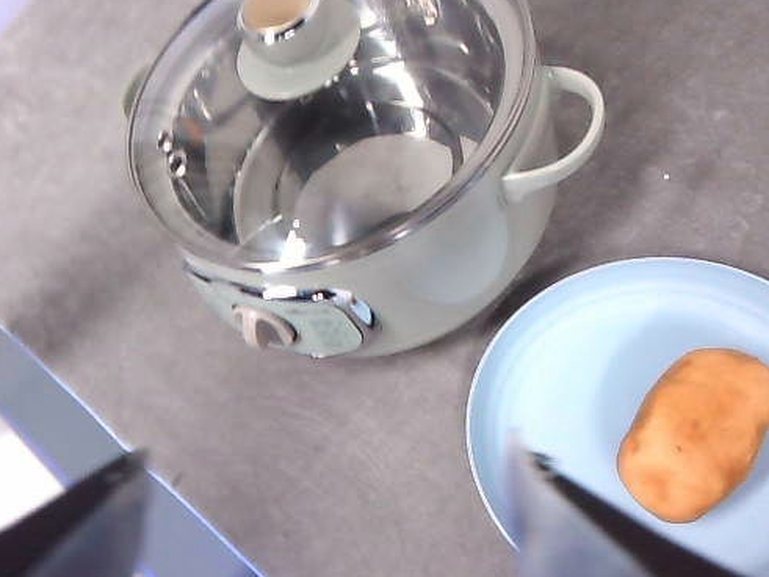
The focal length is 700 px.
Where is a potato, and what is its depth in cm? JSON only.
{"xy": [689, 447], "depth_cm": 33.2}
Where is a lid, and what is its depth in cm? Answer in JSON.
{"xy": [328, 102], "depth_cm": 49.9}
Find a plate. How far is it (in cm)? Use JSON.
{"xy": [567, 370], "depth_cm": 41.8}
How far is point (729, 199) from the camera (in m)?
0.434
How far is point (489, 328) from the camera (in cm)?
45.1
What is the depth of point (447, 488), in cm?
41.9
